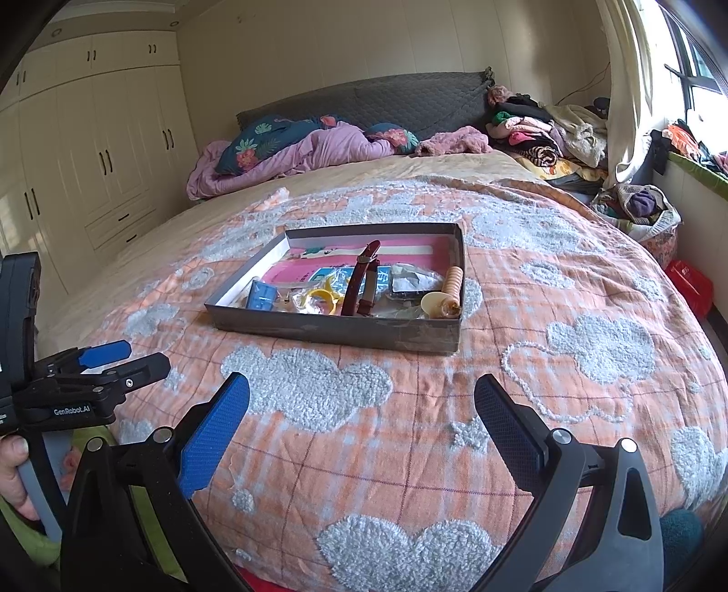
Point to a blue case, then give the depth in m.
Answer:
[261,296], 0.308 m

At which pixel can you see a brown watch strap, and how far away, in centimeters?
(355, 283), 27.5 centimeters

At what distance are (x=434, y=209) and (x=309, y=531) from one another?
0.598 m

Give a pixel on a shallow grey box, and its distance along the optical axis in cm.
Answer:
(336, 329), 26.7 cm

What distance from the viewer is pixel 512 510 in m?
0.123

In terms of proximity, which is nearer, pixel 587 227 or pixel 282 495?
pixel 282 495

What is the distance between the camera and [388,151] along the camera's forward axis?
145.0cm

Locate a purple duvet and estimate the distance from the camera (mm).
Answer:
(318,150), 1438 mm

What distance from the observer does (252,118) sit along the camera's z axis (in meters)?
1.965

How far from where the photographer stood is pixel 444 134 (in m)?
1.371

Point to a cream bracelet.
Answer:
(448, 291)

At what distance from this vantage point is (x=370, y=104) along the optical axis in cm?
173.7

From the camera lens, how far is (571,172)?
1150mm

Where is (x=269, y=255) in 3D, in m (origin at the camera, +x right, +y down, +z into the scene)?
(-0.154, -0.073, 0.445)

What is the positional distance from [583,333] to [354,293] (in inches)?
9.63

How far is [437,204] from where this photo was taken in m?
0.611

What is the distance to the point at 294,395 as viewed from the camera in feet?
0.787

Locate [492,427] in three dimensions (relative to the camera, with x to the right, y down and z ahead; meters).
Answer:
(0.049, 0.048, 0.089)

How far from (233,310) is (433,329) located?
0.219m

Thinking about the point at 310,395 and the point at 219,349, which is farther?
the point at 219,349

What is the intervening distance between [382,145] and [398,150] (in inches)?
3.87

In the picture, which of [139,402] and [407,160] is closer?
[139,402]
